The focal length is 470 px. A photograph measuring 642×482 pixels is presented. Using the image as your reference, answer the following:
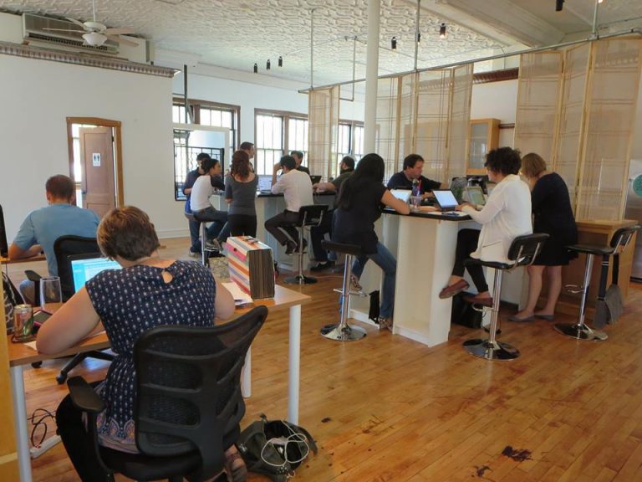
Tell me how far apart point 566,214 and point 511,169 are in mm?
1103

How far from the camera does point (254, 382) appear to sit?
3.04 m

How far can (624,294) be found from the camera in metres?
4.93

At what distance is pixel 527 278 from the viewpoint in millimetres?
4602

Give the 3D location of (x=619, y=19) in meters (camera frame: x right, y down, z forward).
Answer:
(4.06, -3.01, 6.36)

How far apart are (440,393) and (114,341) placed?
2.13 metres

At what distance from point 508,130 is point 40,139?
7101mm

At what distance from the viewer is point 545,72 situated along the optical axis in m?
4.60

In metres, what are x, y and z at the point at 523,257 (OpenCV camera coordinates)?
(1.47, 0.12, 3.38)

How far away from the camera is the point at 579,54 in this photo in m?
4.36

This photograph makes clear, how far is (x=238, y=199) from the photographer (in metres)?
5.25

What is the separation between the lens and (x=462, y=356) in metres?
3.54

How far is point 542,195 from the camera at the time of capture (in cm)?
406

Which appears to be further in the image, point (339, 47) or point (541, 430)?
point (339, 47)

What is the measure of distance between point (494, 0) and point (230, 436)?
623 centimetres

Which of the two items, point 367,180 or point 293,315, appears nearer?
point 293,315

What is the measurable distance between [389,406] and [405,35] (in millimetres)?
6291

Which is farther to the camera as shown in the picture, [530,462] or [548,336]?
[548,336]

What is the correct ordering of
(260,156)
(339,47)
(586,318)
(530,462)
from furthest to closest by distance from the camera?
1. (260,156)
2. (339,47)
3. (586,318)
4. (530,462)

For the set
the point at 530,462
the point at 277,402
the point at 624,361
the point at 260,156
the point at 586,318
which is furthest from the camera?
the point at 260,156

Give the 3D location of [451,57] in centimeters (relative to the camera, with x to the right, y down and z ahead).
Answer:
(245, -344, 875)

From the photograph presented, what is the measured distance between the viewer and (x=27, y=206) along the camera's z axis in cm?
689

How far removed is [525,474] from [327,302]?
281cm
